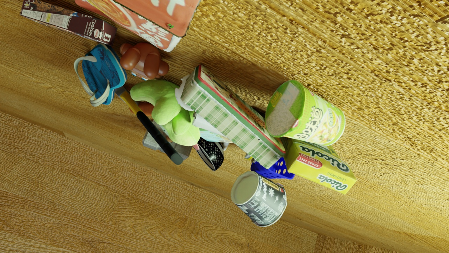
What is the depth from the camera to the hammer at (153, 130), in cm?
74.6
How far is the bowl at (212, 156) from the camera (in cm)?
103.7
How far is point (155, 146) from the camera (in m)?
0.964
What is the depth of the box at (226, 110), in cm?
57.2
